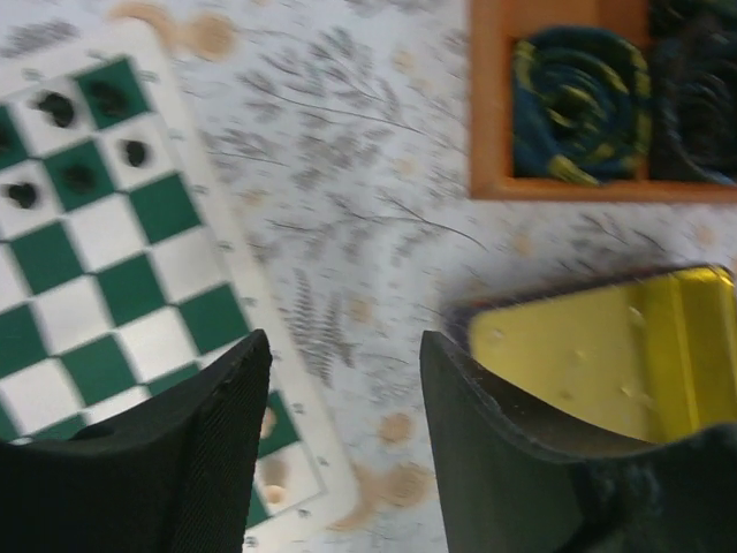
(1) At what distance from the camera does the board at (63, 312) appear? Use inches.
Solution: Approximately 11.3 in.
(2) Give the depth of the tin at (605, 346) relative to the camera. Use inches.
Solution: It's about 13.5 in away.
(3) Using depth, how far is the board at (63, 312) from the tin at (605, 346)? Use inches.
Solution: The distance is about 13.7 in.
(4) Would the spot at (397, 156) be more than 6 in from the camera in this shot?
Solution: Yep
